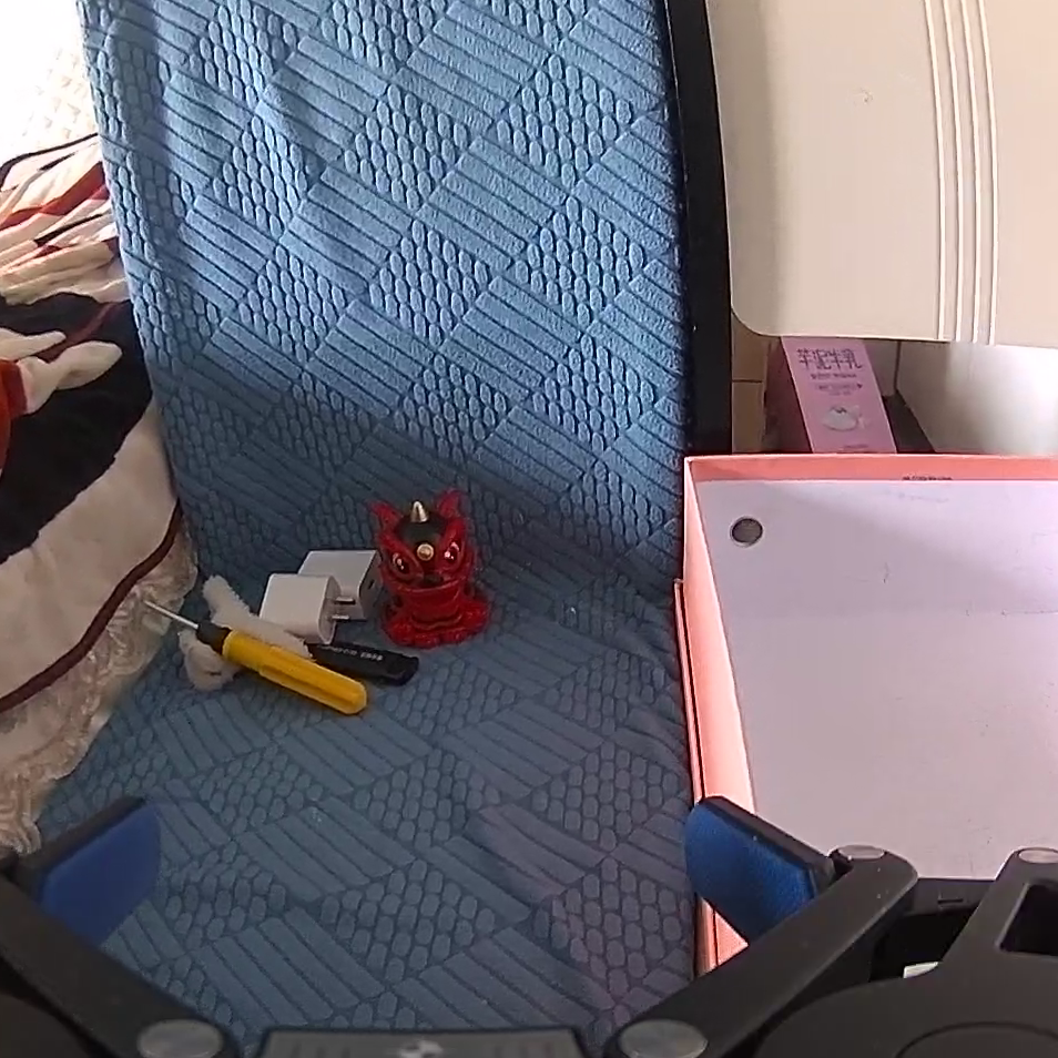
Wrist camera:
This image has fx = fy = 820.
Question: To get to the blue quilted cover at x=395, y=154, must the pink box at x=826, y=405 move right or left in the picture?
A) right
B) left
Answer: B

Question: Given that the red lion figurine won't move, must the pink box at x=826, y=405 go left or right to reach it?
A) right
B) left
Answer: B

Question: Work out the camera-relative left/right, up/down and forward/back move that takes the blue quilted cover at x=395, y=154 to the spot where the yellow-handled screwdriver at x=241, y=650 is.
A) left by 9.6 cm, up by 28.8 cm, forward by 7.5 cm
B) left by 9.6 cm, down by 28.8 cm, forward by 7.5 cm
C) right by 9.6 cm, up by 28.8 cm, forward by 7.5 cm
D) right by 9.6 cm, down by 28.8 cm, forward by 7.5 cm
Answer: B

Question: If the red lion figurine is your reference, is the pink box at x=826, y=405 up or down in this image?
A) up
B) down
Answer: A

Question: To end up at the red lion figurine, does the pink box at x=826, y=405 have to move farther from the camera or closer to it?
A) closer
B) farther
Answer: A

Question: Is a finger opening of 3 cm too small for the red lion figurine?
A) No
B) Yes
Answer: B

